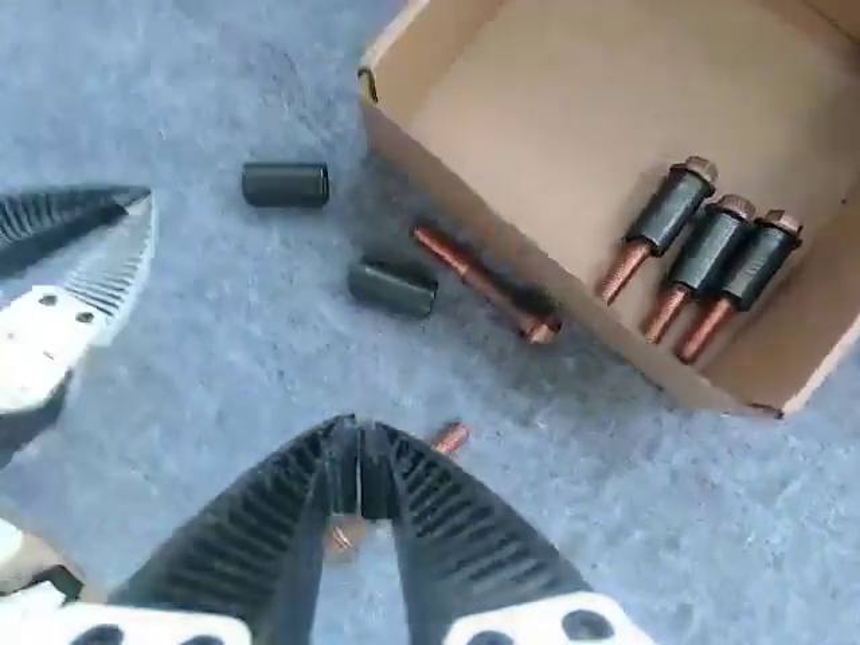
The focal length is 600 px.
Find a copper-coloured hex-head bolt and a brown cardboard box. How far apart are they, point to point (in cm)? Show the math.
Copper-coloured hex-head bolt: pixel (539, 329), depth ≈ 25.6 cm
Brown cardboard box: pixel (542, 114), depth ≈ 27.4 cm
Gap across the image ≈ 9.7 cm
Depth gap = 27.4 - 25.6 = 1.8 cm
Distance = √(gap across the image² + depth gap²) = √(9.7² + 1.8²) = 9.9 cm
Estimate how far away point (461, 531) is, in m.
0.094
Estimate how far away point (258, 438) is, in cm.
26.1
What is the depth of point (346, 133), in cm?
27.8
